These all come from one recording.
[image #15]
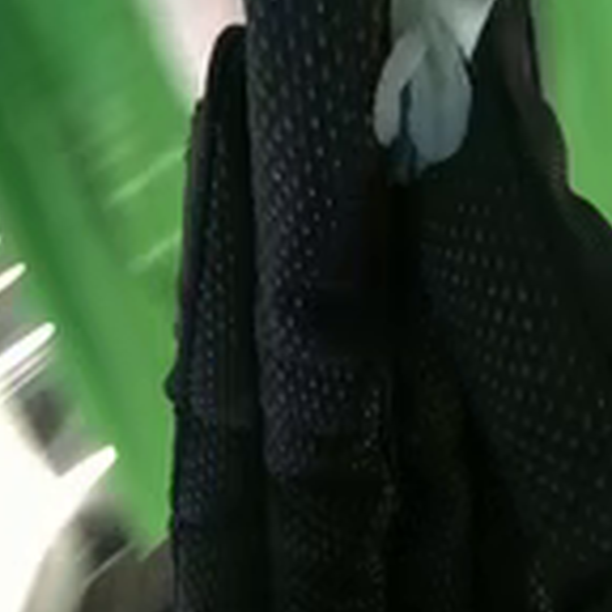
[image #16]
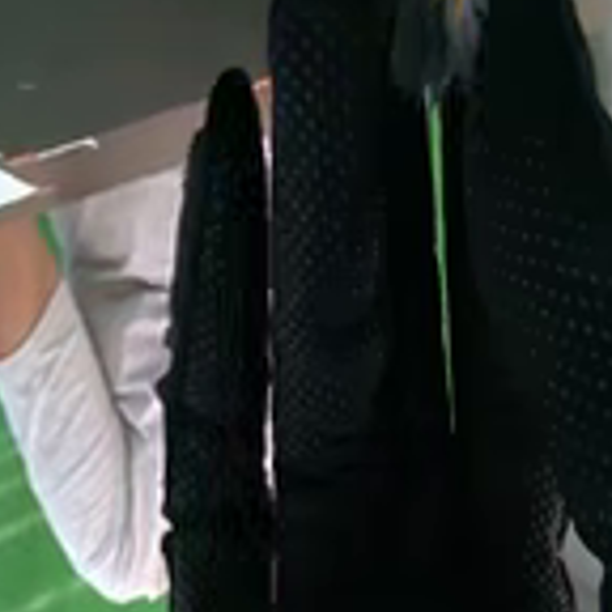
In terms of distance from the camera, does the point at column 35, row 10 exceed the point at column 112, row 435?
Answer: No
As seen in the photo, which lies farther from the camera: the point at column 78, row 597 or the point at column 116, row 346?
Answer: The point at column 78, row 597
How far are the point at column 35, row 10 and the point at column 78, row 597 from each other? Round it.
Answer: 1.3m
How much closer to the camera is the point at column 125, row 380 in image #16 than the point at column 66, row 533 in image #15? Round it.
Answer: 2.4m
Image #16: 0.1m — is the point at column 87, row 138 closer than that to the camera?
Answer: No
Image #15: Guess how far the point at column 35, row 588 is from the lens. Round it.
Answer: 2.7m
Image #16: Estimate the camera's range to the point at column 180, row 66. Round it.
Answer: 0.2m
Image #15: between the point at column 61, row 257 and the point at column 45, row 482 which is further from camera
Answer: The point at column 45, row 482
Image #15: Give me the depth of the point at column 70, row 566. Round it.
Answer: 3.0m
